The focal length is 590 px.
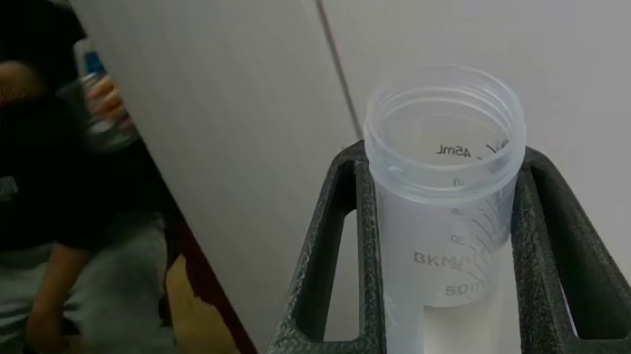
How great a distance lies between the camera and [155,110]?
2.719 ft

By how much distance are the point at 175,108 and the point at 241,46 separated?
212 millimetres

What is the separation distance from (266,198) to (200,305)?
1.689 meters

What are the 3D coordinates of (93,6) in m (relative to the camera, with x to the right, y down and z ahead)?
(-0.269, -0.211, 0.765)

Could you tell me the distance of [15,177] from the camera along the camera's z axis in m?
1.459

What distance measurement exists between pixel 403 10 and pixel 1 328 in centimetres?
145.7

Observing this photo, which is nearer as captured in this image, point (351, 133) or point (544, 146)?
point (544, 146)

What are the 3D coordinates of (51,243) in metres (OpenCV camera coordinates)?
(-0.648, 0.165, 1.558)

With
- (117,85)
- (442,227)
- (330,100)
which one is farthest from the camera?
(117,85)

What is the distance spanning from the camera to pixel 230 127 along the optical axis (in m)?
0.715

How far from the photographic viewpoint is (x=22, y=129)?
1.385m

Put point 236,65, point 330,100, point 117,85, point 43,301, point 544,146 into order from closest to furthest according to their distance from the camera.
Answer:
point 544,146, point 330,100, point 236,65, point 117,85, point 43,301

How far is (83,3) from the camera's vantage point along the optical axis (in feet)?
2.551

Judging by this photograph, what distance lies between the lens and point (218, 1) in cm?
57.7

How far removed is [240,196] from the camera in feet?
2.678

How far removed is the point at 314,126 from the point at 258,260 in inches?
14.26

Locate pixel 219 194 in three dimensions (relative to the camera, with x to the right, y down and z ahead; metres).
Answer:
(-0.131, 0.024, 0.857)

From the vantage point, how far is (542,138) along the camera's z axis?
0.436m

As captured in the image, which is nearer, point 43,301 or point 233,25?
point 233,25

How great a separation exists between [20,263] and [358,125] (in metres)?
1.348

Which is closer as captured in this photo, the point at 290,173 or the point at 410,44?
the point at 410,44

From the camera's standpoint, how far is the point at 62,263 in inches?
57.46

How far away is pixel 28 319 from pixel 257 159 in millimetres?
1006
